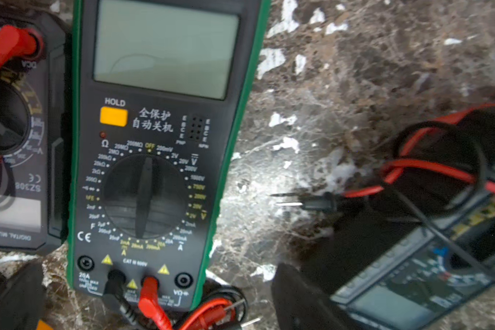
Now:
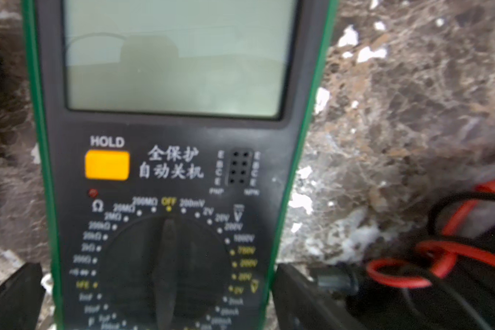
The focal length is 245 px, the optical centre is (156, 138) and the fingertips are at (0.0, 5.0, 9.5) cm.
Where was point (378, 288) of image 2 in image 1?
[354, 209]
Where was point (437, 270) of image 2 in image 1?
[388, 179]
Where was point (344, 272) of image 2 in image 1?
[326, 198]
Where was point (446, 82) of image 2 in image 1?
[398, 46]
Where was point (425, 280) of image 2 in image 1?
[379, 187]
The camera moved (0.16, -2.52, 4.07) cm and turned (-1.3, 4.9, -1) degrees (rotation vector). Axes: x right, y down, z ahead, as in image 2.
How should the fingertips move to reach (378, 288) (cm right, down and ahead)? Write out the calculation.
In image 1: (354, 209)
Lens distortion: small
Without the rotation = (354, 209) rotated by (1.3, -4.9, 1) degrees = (319, 202)
Disparity in y = 202 - 288 = -86 px
Pixels from centre = 202 - 138 = 64 px
Depth = (focal length * move down - pixels from centre * move ahead) / disparity = (245 * (-2.52) - 64 * 4.07) / (-86) = (-617.4 - 260.48) / (-86) = -877.88 / (-86) = 10.2 cm
Right of the camera: about 9.3 cm
Down from the camera: about 5.9 cm
From the fingertips = (right, down, depth) - fingertips = (9.3, 5.9, 10.2) - (0.0, 5.0, 9.5) = (9.3, 0.9, 0.7) cm
Is that point where the fingertips would close? no
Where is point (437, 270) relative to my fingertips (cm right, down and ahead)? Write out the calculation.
In image 1: (388, 179)
Lens distortion: small
Without the rotation = (388, 179) rotated by (1.3, -4.9, 1) degrees = (350, 174)
Disparity in y = 174 - 270 = -96 px
Pixels from centre = 174 - 138 = 36 px
Depth = (focal length * move down - pixels from centre * move ahead) / disparity = (245 * (-2.52) - 36 * 4.07) / (-96) = (-617.4 - 146.52) / (-96) = -763.92 / (-96) = 8.0 cm
Right of the camera: about 9.2 cm
Down from the camera: about 4.0 cm
From the fingertips = (right, down, depth) - fingertips = (9.2, 4.0, 8.0) - (0.0, 5.0, 9.5) = (9.2, -1.0, -1.5) cm
Is that point where the fingertips would close? no
